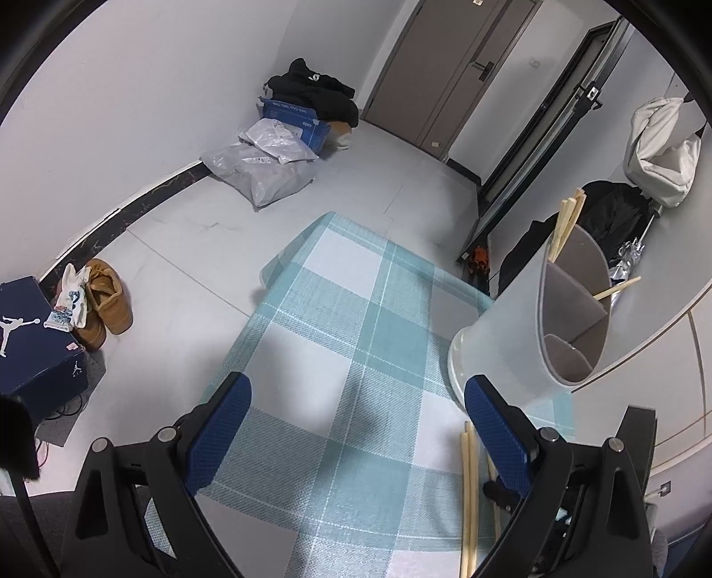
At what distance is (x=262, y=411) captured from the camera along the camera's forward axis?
6.84 inches

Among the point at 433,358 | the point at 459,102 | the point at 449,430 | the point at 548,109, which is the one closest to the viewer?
the point at 449,430

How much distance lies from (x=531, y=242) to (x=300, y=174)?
87.0cm

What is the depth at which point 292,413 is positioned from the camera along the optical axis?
0.596ft

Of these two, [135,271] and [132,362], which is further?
[135,271]

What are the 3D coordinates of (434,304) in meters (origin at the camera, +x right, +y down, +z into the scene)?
(0.092, 0.001, 0.310)

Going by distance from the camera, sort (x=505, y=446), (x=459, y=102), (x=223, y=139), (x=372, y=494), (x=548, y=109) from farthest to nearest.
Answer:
(x=459, y=102) > (x=548, y=109) > (x=223, y=139) > (x=372, y=494) > (x=505, y=446)

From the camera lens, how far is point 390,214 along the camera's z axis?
4.018 ft

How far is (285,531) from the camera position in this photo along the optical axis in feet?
0.420

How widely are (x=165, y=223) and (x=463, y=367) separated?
3.070ft

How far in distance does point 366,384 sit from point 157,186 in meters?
0.968

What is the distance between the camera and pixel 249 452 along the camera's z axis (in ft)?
0.502

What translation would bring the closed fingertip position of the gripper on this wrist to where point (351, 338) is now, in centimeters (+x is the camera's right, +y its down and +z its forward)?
(-0.3, -0.4, 10.9)

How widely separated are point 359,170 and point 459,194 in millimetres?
849

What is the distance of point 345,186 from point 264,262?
25.93 inches

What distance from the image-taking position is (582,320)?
7.48 inches

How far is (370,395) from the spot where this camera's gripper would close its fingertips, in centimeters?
9.3

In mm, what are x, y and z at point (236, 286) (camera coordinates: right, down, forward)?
(-328, -48, 710)

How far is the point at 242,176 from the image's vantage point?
34.13 inches

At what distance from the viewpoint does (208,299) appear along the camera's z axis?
654mm

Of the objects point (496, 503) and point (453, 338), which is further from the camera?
point (453, 338)

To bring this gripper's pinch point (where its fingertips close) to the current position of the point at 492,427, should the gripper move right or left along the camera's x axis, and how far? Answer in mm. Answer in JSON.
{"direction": "right", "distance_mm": 48}

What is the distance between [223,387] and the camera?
0.092 m

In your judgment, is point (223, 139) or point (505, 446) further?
point (223, 139)

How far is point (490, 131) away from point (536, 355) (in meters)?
2.459

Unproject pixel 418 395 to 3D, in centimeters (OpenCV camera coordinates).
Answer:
(5.6, 8.2, 23.1)

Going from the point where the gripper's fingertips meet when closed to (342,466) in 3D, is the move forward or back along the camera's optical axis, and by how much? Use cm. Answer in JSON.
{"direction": "forward", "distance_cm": 4.1}
